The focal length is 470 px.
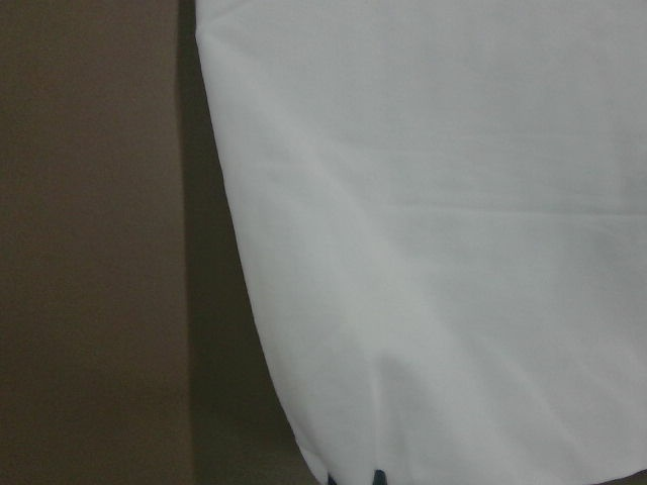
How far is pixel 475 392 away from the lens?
0.209 meters

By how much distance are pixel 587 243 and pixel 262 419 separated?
7.22 inches

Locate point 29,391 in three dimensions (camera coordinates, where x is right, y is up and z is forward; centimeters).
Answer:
(-10.0, -5.0, 15.9)

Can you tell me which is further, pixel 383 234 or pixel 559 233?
pixel 559 233

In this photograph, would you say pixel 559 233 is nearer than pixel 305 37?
No

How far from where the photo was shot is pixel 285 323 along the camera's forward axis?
0.187 m

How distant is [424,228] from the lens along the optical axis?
21.4cm

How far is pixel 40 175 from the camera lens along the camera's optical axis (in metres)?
0.170

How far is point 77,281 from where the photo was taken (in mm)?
168

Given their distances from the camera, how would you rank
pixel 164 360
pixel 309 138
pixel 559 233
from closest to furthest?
pixel 164 360, pixel 309 138, pixel 559 233

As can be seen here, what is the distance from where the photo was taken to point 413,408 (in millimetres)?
194

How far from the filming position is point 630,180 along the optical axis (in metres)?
0.257

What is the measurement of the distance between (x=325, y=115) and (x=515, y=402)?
0.510ft

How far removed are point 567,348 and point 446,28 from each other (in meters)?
0.168

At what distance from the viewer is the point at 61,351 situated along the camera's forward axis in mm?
163

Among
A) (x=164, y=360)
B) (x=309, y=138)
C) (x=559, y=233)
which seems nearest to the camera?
(x=164, y=360)

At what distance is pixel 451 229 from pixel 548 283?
0.058m

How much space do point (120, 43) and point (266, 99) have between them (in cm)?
6.0

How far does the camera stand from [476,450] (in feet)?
0.668

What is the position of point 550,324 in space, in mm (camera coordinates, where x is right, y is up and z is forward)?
(109, -38, 226)

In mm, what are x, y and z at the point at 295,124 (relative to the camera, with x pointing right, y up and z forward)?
(-12, 52, 202)

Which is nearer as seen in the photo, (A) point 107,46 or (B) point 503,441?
(A) point 107,46

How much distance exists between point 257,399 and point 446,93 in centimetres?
16.6
